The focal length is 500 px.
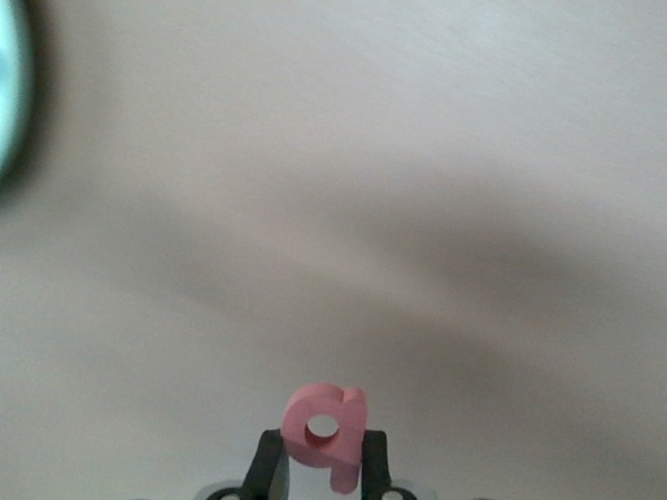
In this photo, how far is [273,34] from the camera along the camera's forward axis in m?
0.223

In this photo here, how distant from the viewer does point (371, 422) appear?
0.260 meters

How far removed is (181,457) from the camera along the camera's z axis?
299mm

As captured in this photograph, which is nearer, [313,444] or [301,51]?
[313,444]

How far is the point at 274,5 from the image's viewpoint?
8.67 inches

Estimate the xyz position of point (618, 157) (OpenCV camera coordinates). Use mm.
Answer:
(116, -37, 200)

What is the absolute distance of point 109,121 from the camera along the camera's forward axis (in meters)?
0.254

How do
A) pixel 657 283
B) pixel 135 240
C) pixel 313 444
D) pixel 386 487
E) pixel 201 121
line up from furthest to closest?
pixel 135 240
pixel 201 121
pixel 657 283
pixel 313 444
pixel 386 487

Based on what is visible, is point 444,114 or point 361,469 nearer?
point 361,469

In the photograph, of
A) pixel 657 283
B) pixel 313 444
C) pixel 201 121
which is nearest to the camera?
pixel 313 444

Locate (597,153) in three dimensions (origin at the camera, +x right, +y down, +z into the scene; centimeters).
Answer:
(10.8, -3.9, 20.2)

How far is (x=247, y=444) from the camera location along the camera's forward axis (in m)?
0.284

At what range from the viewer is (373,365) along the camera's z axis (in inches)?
9.90

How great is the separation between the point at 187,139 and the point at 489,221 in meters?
0.147

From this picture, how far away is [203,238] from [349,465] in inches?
5.90

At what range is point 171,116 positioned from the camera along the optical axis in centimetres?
24.5

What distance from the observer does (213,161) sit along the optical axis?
9.66 inches

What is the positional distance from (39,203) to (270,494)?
22.4 cm

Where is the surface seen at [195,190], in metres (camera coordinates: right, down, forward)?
(-0.068, -0.029, 0.252)

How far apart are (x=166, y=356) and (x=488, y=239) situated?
7.27 inches

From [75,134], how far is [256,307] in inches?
4.96

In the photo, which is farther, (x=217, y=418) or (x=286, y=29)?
(x=217, y=418)

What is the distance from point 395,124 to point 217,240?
10.5 centimetres
